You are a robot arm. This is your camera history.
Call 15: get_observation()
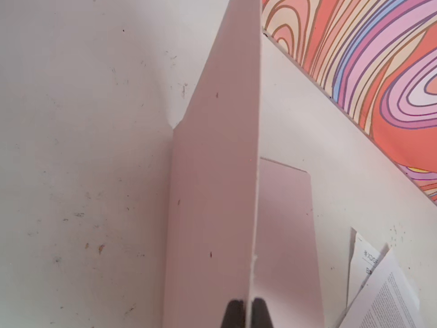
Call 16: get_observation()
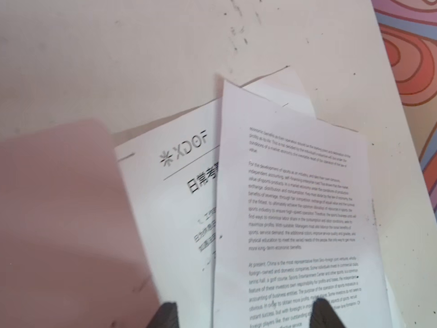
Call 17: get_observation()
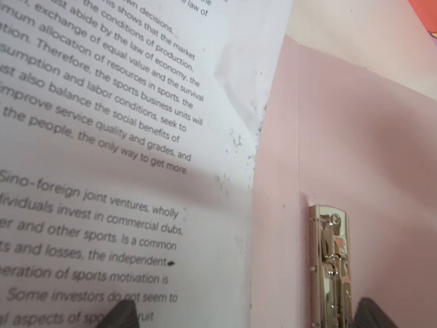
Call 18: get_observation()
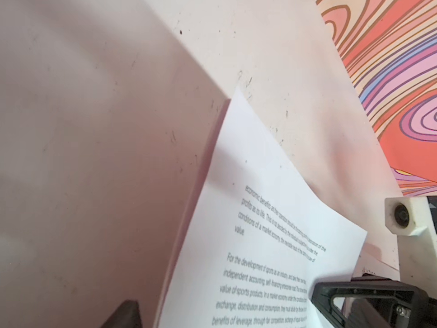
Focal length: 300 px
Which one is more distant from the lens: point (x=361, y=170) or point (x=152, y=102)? point (x=361, y=170)
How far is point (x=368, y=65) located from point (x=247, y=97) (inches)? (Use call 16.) 9.7 inches
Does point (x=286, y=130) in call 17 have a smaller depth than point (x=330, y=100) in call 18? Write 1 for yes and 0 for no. 1
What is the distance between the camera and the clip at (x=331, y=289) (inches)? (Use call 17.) 6.6 inches
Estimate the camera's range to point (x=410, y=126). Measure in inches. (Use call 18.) 21.7 inches
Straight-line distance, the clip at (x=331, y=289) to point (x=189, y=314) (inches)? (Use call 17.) 3.5 inches
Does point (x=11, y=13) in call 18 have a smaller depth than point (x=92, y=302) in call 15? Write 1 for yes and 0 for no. 1
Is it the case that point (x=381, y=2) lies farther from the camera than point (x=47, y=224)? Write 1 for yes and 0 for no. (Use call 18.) 1
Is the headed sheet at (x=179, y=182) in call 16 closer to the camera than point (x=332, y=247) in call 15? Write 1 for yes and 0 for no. 1
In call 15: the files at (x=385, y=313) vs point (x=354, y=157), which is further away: point (x=354, y=157)
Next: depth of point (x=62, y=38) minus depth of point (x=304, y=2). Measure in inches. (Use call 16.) -6.0 inches
